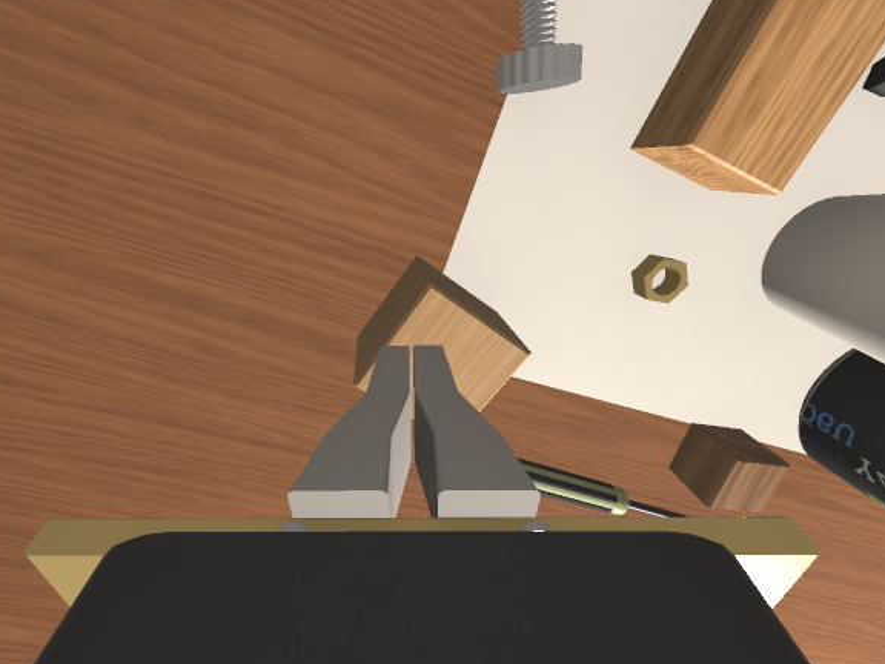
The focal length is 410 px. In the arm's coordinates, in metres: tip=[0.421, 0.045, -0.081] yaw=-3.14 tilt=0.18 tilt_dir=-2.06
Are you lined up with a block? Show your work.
Block: pixel (443, 325)
Going straight down, the gripper lands at: (406, 352)
Error right in the image ≈ 0.011 m
Error up in the image ≈ 0.009 m
Image right, in the arm's axes = (cos(yaw), sin(yaw)) = (cos(-3.14), sin(-3.14)) = (-1.000, -0.002)
Image up, in the arm's axes = (-sin(yaw), cos(yaw)) = (0.002, -1.000)
Move = error right × image right + error up × image up = 0.011 × (-1.000, -0.002) + 0.009 × (0.002, -1.000) = (-0.011, -0.009) m
Goal = tip + move = (0.421, 0.045) + (-0.011, -0.009) = (0.410, 0.036) m
Length of the move = √((-0.011)² + (-0.009)²) = 0.014 m
Lined up (within 0.02 m)? 0.014 < 0.02, so yes
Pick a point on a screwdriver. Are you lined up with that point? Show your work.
Screwdriver: pixel (586, 491)
Going straight down, the gripper lands at: (406, 352)
Error right in the image ≈ 0.083 m
Error up in the image ≈ -0.086 m
Image right, in the arm's axes = (cos(yaw), sin(yaw)) = (cos(-3.14), sin(-3.14)) = (-1.000, -0.002)
Image up, in the arm's axes = (-sin(yaw), cos(yaw)) = (0.002, -1.000)
Move = error right × image right + error up × image up = 0.083 × (-1.000, -0.002) + (-0.086) × (0.002, -1.000) = (-0.083, 0.086) m
Goal = tip + move = (0.421, 0.045) + (-0.083, 0.086) = (0.338, 0.131) m
Length of the move = √((-0.083)² + 0.086²) = 0.120 m
Lined up (within 0.02 m)? 0.120 ≥ 0.02, so no
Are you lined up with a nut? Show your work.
Nut: pixel (669, 283)
Going straight down, the gripper lands at: (406, 352)
Error right in the image ≈ 0.106 m
Error up in the image ≈ 0.008 m
Image right, in the arm's axes = (cos(yaw), sin(yaw)) = (cos(-3.14), sin(-3.14)) = (-1.000, -0.002)
Image up, in the arm's axes = (-sin(yaw), cos(yaw)) = (0.002, -1.000)
Move = error right × image right + error up × image up = 0.106 × (-1.000, -0.002) + 0.008 × (0.002, -1.000) = (-0.106, -0.008) m
Goal = tip + move = (0.421, 0.045) + (-0.106, -0.008) = (0.315, 0.037) m
Length of the move = √((-0.106)² + (-0.008)²) = 0.106 m
Lined up (within 0.02 m)? 0.106 ≥ 0.02, so no
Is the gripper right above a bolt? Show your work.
Bolt: pixel (540, 33)
Going straight down, the gripper lands at: (406, 352)
Error right in the image ≈ 0.041 m
Error up in the image ≈ 0.086 m
Image right, in the arm's axes = (cos(yaw), sin(yaw)) = (cos(-3.14), sin(-3.14)) = (-1.000, -0.002)
Image up, in the arm's axes = (-sin(yaw), cos(yaw)) = (0.002, -1.000)
Move = error right × image right + error up × image up = 0.041 × (-1.000, -0.002) + 0.086 × (0.002, -1.000) = (-0.041, -0.086) m
Goal = tip + move = (0.421, 0.045) + (-0.041, -0.086) = (0.380, -0.041) m
Length of the move = √((-0.041)² + (-0.086)²) = 0.095 m
Lined up (within 0.02 m)? 0.095 ≥ 0.02, so no
